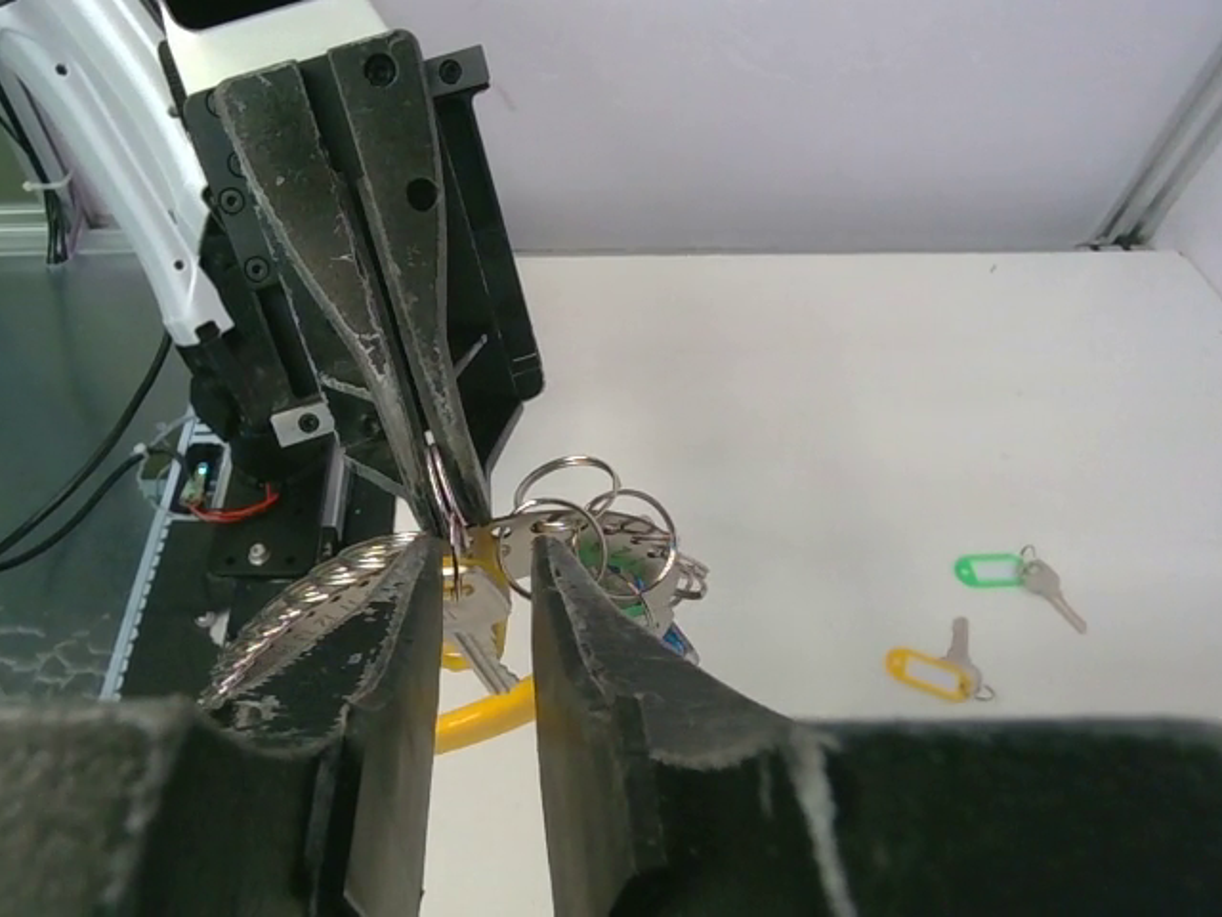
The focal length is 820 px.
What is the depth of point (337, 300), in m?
0.182
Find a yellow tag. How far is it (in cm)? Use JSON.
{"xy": [936, 677], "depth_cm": 49.6}
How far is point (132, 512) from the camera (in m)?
0.579
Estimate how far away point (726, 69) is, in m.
0.690
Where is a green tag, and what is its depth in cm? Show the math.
Pixel: (991, 572)
Edges: (955, 571), (1020, 571)
Apparent size = 1020 - 955 = 65 px
Real size: about 4.3 cm
Depth = focal length * real size / apparent size = 820 * 4.3 / 65 = 54.2 cm
